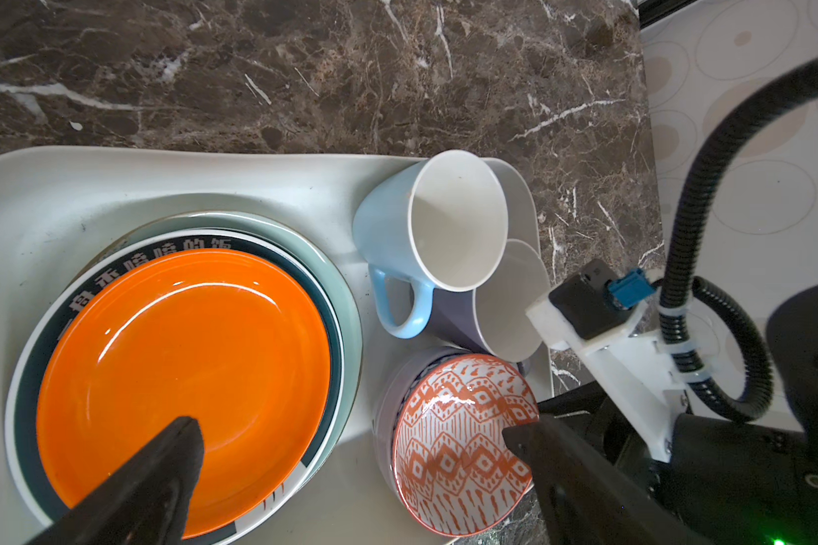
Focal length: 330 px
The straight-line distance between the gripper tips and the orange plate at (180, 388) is 0.150 m.
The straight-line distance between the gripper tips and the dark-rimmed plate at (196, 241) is 0.159 m.
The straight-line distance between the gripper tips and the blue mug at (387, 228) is 0.139 m.
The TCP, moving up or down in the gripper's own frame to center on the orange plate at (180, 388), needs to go 0.069 m down.
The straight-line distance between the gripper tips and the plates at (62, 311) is 0.175 m.
